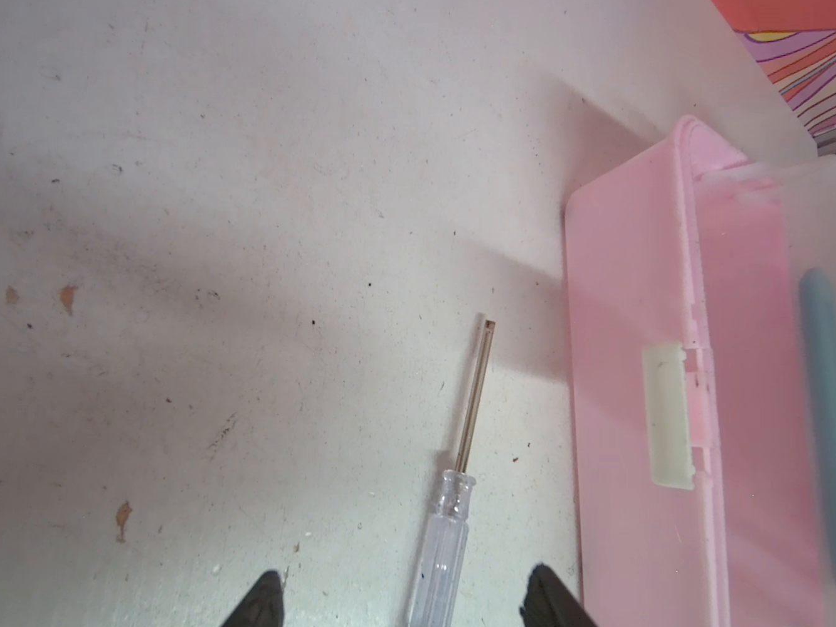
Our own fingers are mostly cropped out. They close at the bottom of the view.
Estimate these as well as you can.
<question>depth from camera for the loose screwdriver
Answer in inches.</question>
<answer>6.9 inches</answer>
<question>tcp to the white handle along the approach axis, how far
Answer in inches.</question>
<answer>2.5 inches</answer>
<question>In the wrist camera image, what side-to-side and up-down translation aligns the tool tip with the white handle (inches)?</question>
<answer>3.8 inches to the right / 0.1 inches up</answer>
